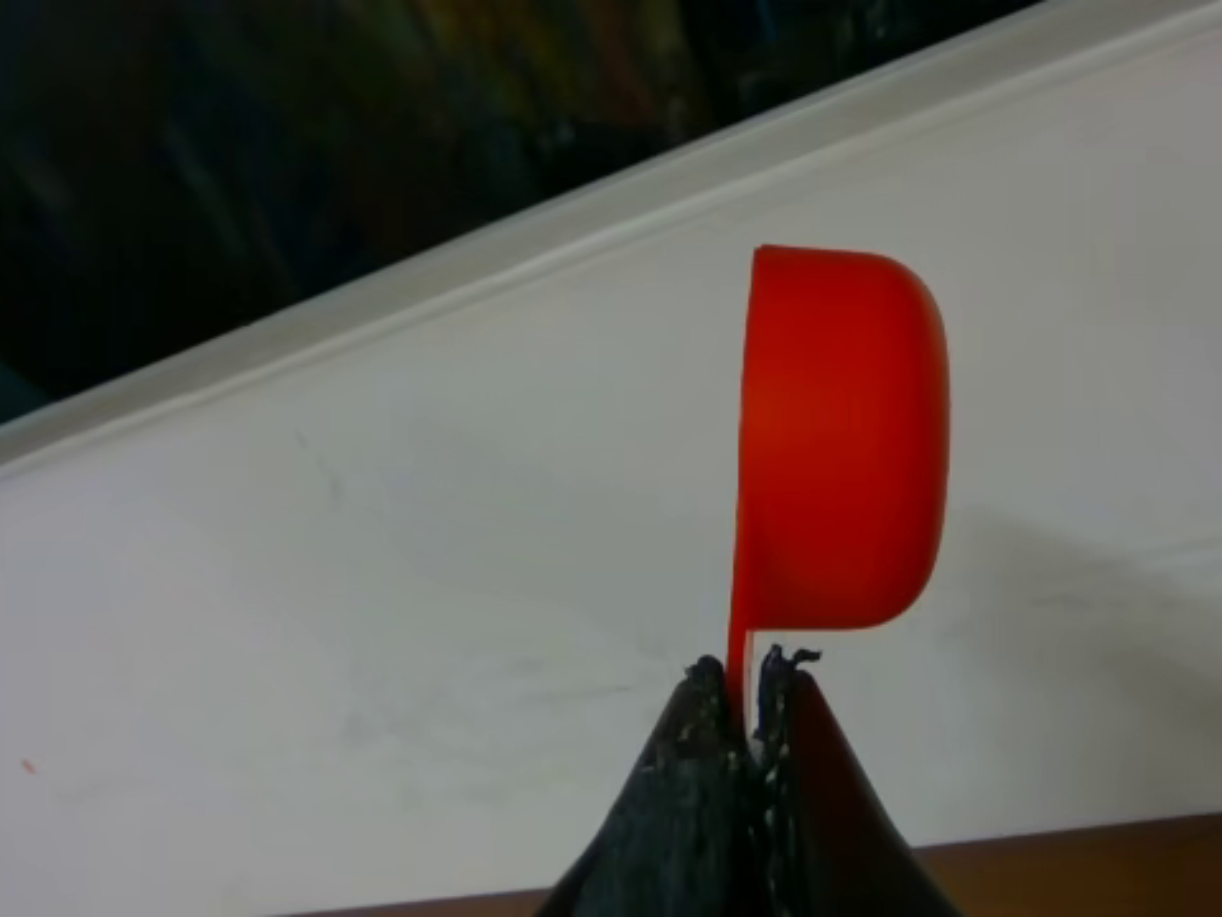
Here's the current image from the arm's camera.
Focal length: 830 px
sensor-to-red plastic measuring scoop distance - 9 centimeters
est. length of the red plastic measuring scoop - 5 centimeters
